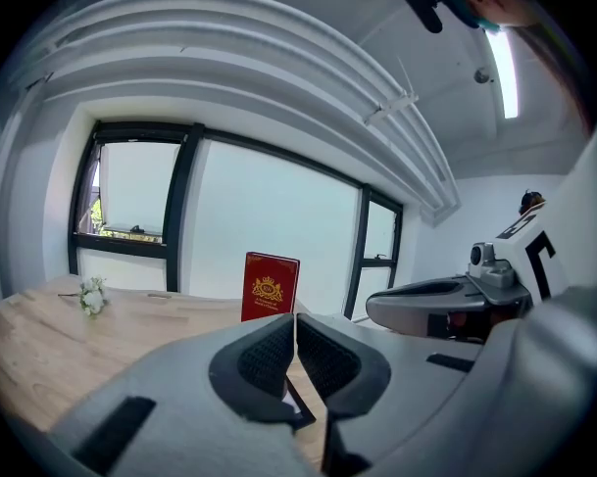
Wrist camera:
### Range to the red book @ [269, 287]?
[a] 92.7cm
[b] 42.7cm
[b]

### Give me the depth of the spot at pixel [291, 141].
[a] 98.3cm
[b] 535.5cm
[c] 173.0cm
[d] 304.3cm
[a]

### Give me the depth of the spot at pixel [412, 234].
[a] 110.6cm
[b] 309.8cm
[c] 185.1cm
[c]

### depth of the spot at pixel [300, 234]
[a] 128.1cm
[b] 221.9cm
[a]

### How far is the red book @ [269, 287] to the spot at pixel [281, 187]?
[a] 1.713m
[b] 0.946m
[b]

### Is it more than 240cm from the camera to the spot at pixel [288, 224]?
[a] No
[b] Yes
[a]

